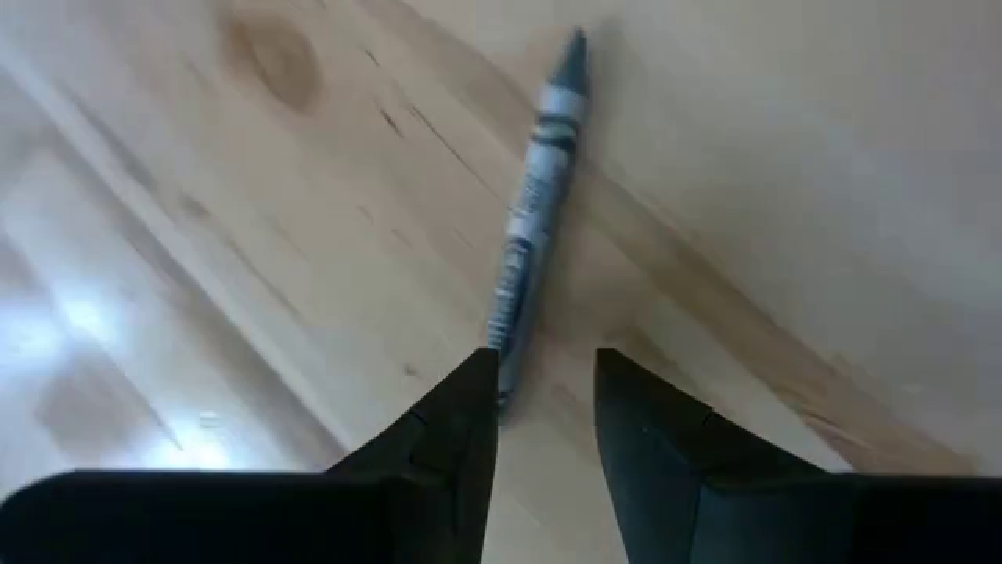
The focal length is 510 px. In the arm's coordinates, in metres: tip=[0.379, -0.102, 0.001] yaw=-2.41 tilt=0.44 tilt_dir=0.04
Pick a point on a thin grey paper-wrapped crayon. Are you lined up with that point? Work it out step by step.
Thin grey paper-wrapped crayon: pixel (534, 199)
Where the gripper would land: (559, 367)
Error right in the image ~ -0.003 m
Error up in the image ~ 0.038 m
Image right, in the arm's axes = (cos(yaw), sin(yaw)) = (cos(-2.41), sin(-2.41)) = (-0.744, -0.668)
Image up, in the arm's axes = (-sin(yaw), cos(yaw)) = (0.668, -0.744)
Move = error right * image right + error up * image up = -0.003 * (-0.744, -0.668) + 0.038 * (0.668, -0.744) = (0.028, -0.026) m
Target = tip + move = (0.379, -0.102) + (0.028, -0.026) = (0.407, -0.128) m
Distance to move = sqrt(0.028**2 + (-0.026)**2) = 0.038 m
Lined up (within 0.02 m)? 0.038 >= 0.02, so no
